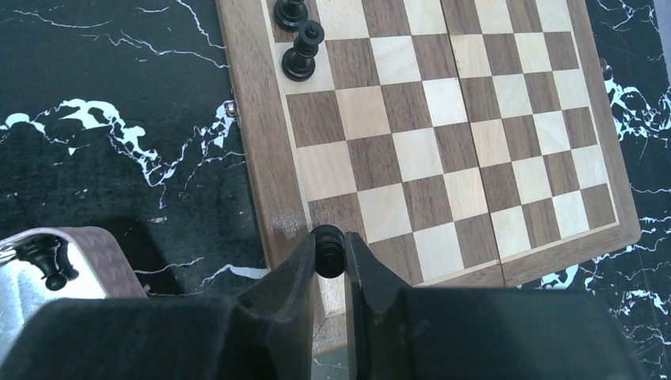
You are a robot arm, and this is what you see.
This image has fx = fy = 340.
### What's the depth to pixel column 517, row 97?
approximately 24.4 centimetres

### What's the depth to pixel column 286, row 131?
approximately 19.1 centimetres

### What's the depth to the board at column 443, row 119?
approximately 22.2 centimetres

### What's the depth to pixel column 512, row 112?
approximately 24.1 centimetres

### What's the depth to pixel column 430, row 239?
approximately 21.0 centimetres

